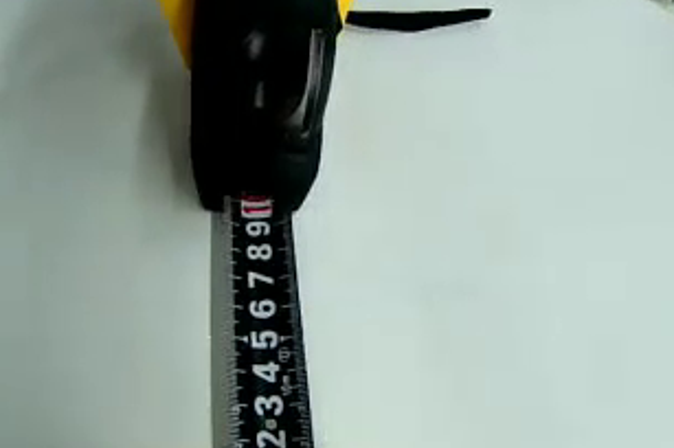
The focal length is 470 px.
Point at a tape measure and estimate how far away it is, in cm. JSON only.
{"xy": [271, 418], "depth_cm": 12.0}
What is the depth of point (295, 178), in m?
0.16
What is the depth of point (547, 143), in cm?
21.9
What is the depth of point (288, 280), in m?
0.15
